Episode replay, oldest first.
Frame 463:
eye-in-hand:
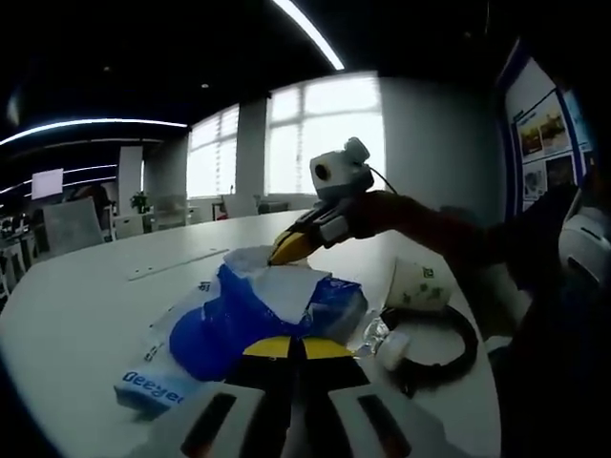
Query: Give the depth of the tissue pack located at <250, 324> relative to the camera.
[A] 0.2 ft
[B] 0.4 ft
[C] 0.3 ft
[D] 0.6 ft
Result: B
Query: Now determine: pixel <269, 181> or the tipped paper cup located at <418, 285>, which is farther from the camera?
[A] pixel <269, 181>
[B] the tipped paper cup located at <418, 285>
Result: A
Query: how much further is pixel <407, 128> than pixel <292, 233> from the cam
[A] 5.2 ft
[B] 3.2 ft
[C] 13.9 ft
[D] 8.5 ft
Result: A
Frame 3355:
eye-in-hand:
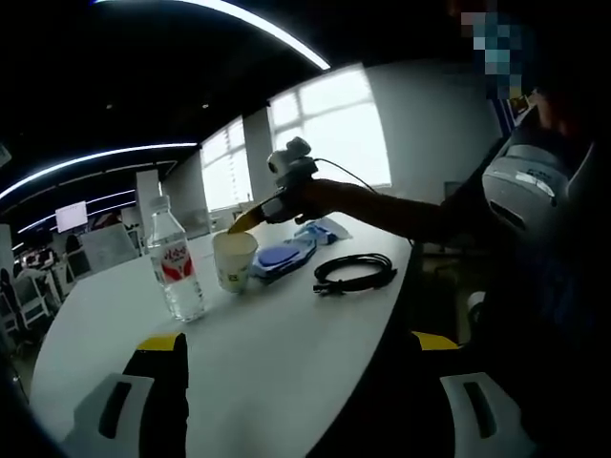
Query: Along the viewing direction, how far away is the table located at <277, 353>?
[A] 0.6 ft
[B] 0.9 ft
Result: A
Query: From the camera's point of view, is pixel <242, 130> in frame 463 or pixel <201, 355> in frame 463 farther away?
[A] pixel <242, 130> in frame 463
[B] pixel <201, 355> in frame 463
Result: A
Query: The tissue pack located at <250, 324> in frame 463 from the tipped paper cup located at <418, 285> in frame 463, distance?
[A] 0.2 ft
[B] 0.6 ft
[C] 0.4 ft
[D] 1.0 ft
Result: B
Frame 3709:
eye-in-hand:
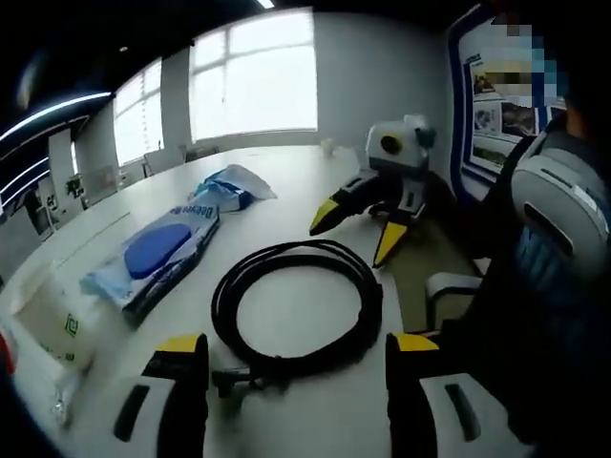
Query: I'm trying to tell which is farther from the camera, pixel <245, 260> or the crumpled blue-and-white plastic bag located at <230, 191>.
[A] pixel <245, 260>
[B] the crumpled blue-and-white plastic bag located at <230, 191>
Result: B
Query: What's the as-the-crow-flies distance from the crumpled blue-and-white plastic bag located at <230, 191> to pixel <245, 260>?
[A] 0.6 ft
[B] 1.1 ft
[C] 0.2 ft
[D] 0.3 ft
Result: A
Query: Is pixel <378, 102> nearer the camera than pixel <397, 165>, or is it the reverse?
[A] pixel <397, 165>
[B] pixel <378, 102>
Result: A
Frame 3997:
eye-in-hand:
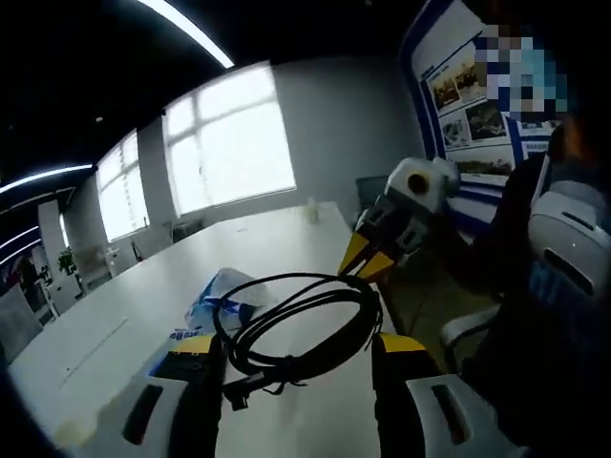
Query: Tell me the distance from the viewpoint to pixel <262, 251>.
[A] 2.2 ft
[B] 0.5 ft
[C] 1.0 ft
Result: A
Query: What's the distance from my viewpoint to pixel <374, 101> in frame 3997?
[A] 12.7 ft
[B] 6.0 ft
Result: B
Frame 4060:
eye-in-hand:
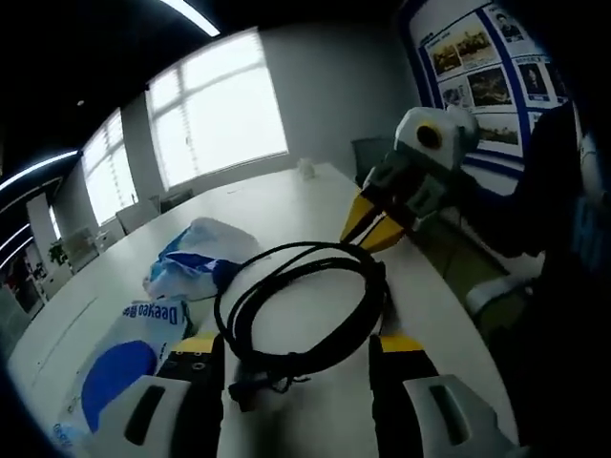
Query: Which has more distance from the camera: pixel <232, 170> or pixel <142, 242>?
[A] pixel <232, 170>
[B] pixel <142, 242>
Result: A
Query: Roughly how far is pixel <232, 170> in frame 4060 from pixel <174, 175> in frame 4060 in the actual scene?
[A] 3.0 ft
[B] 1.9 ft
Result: A
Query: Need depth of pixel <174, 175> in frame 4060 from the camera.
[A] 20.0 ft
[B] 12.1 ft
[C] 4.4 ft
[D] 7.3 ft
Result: D
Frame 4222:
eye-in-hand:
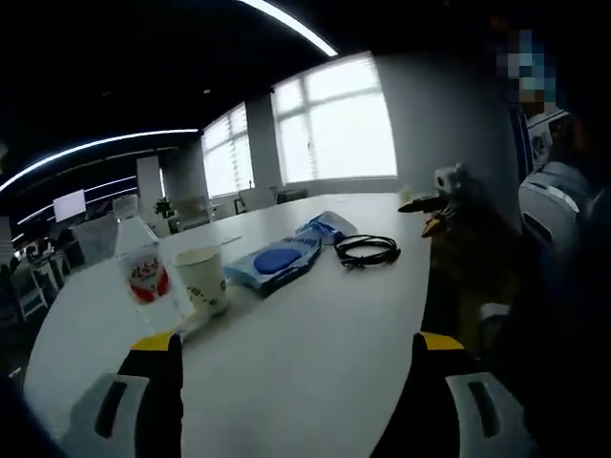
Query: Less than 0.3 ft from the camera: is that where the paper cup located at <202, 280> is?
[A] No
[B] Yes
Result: A
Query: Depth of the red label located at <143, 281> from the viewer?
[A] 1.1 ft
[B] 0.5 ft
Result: B
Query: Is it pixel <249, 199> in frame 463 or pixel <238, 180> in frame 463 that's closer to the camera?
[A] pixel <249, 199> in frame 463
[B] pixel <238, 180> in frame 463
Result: A
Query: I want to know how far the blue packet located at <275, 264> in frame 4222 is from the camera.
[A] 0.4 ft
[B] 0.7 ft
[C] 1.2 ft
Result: C
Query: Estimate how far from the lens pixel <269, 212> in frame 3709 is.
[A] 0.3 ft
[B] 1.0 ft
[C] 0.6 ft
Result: B
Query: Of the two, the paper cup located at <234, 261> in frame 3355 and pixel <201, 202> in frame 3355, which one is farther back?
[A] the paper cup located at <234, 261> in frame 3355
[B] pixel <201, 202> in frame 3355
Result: B
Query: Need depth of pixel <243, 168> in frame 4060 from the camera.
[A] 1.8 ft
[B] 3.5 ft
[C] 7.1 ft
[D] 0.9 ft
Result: C
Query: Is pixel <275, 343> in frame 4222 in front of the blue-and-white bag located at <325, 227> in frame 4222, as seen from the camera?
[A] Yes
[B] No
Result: A
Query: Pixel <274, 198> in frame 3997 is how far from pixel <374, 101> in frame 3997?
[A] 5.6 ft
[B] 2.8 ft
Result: A
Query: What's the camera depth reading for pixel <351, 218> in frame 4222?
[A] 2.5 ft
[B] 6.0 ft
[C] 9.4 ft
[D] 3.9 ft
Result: A
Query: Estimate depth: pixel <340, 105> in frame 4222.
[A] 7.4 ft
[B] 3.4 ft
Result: A
